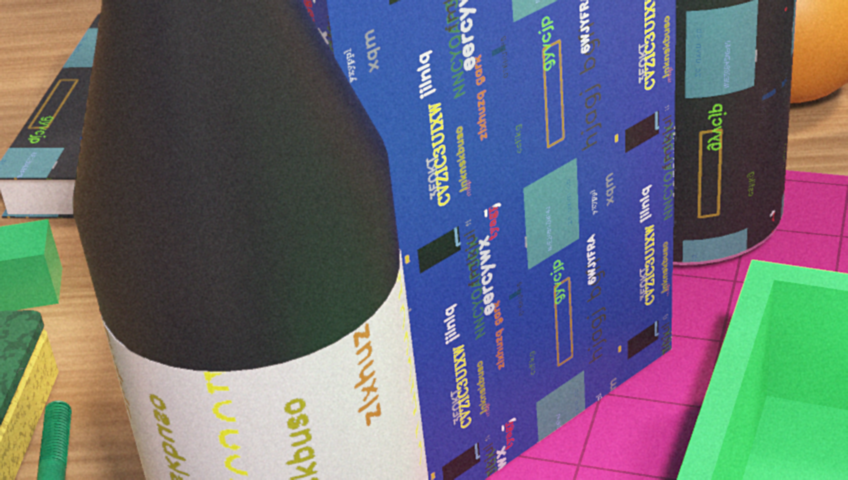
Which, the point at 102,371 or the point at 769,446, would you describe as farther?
the point at 102,371

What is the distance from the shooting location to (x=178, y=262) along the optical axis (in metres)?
0.255

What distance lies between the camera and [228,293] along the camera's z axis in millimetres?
258

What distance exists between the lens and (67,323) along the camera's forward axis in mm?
475

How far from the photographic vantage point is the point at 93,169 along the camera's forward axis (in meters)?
0.261

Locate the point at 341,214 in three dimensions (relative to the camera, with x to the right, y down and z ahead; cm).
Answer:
(-1.5, -0.5, 26.2)

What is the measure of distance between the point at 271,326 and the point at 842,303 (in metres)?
0.184

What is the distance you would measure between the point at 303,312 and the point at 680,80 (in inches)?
7.75

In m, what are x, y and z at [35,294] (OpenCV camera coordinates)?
(-0.127, 0.018, 0.481)

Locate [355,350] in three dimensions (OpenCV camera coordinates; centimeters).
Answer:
(-1.3, 2.1, 27.7)

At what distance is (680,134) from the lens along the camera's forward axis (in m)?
0.437

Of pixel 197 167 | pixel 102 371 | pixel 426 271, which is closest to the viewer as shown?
pixel 197 167

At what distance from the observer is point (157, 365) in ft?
0.894

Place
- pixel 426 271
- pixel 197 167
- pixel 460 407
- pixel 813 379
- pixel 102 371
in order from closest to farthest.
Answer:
1. pixel 197 167
2. pixel 426 271
3. pixel 460 407
4. pixel 813 379
5. pixel 102 371

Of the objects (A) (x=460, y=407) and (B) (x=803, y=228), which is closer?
(A) (x=460, y=407)

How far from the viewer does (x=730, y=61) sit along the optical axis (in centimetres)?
42.3

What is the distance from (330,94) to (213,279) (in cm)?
3.9

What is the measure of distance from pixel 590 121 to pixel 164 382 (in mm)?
141

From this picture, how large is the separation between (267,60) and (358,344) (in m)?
0.059

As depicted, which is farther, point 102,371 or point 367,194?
point 102,371

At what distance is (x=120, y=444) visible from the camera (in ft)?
1.399

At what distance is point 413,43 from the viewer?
317 mm

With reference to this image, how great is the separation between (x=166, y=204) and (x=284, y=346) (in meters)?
0.035
